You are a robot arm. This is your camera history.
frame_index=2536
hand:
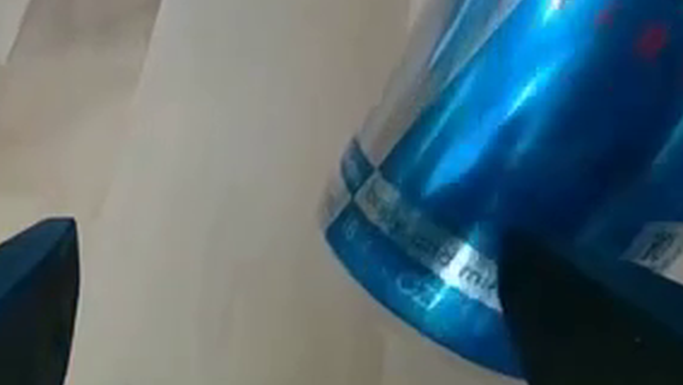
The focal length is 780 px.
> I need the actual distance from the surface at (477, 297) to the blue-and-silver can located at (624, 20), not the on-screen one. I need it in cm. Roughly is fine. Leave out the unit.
4
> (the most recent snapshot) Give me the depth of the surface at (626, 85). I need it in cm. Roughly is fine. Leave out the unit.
10
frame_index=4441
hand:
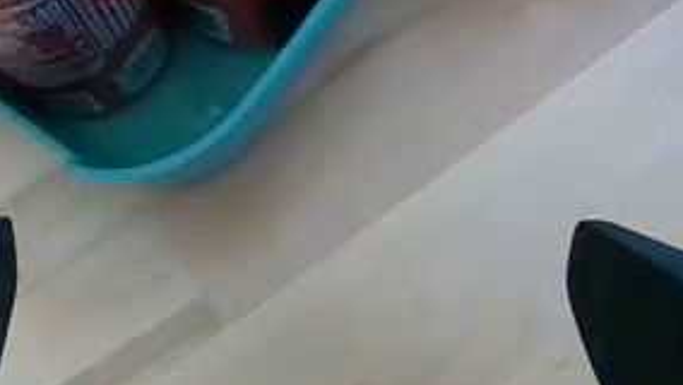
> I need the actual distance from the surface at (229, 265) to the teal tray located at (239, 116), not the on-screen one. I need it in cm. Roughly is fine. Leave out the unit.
9
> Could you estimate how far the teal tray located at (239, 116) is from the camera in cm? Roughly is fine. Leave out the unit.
18
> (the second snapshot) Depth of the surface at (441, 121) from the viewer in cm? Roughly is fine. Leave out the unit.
27
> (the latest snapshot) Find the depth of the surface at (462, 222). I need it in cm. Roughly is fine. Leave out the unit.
27
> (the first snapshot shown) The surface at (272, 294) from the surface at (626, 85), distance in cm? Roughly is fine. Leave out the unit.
16
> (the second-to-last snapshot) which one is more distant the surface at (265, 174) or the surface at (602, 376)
surface at (265, 174)
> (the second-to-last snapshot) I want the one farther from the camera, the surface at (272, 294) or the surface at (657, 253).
surface at (272, 294)
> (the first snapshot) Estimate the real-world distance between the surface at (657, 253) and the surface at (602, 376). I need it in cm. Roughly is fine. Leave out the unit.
3
